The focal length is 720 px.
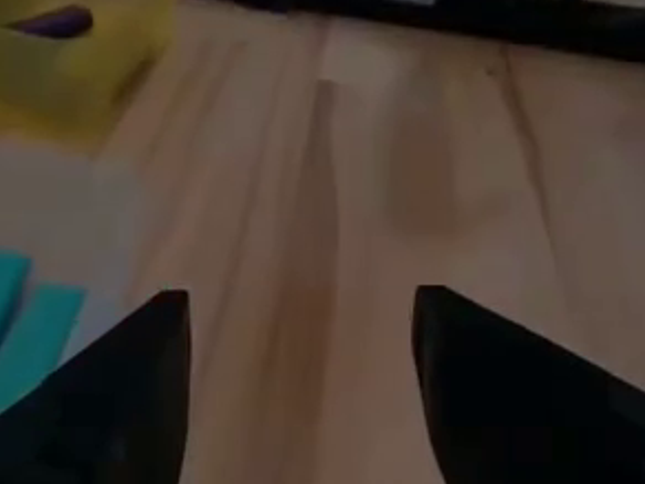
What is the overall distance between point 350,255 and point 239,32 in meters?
0.263

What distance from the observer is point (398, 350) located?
1.085ft

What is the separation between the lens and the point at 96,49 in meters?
0.386

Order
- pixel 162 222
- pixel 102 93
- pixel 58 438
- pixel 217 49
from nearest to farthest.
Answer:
pixel 58 438 → pixel 162 222 → pixel 102 93 → pixel 217 49

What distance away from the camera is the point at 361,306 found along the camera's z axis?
1.140 feet

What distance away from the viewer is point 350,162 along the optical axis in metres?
0.438

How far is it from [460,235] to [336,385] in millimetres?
132

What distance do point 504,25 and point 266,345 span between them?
0.401 m

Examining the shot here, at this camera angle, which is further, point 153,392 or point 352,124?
point 352,124

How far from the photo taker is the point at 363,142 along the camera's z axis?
458 mm

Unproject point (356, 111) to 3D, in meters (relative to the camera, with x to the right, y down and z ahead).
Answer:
(0.022, -0.088, 0.486)

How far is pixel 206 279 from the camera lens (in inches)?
13.55

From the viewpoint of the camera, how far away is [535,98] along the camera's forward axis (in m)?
0.537

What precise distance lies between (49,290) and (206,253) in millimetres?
81

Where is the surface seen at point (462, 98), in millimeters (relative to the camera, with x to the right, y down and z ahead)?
(99, -103, 521)

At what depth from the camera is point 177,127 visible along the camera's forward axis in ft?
1.442

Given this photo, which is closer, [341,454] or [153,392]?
[153,392]
